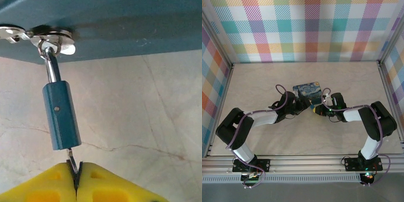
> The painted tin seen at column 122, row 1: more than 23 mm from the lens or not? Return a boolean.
true
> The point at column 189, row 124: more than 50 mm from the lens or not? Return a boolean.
true
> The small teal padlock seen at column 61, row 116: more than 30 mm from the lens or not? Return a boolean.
true
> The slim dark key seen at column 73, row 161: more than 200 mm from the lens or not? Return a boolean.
false
